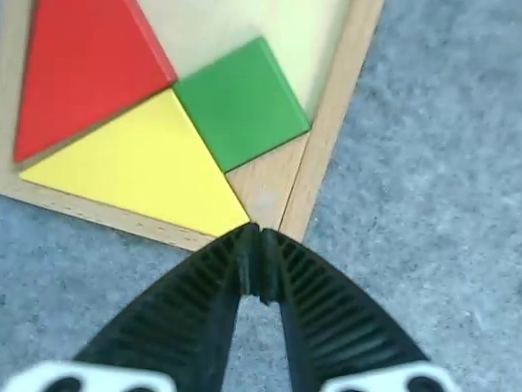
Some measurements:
Question: Could you tell me whether the green square would fit into a gap 80mm wide?
Answer: yes

